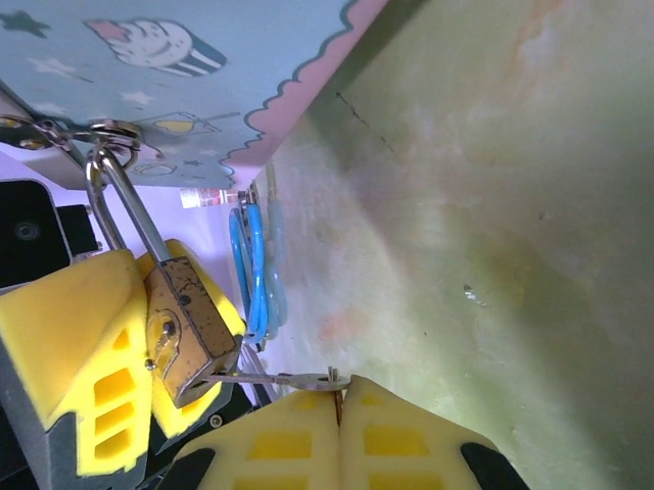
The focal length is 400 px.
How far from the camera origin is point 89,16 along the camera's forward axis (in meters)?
0.062

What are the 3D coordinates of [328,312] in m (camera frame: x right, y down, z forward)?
(-0.001, 0.031, 0.184)

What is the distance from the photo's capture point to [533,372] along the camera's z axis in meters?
0.072

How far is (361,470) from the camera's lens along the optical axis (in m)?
0.057

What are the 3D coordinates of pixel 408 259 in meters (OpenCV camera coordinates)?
(0.021, 0.004, 0.107)

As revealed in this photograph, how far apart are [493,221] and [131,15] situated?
0.232ft

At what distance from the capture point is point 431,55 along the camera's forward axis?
0.268ft

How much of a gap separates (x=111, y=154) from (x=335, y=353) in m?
0.125

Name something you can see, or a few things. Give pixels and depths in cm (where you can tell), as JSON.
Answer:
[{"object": "table", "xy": [491, 203], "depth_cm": 7.4}, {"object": "key", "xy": [271, 380]}, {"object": "padlock", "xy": [188, 330], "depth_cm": 8.3}, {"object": "blue stethoscope tube", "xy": [255, 265], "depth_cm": 30.1}]

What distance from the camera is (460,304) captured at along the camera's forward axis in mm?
89

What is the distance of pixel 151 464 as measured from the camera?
0.131m

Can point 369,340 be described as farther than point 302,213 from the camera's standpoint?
No

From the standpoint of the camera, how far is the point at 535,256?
0.219ft

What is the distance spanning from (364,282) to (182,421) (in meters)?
0.074

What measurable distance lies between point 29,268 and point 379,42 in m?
0.153

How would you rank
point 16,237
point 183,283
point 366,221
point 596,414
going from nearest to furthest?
point 596,414
point 183,283
point 366,221
point 16,237

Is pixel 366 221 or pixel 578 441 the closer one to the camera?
pixel 578 441

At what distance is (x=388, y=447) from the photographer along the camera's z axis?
2.76 inches
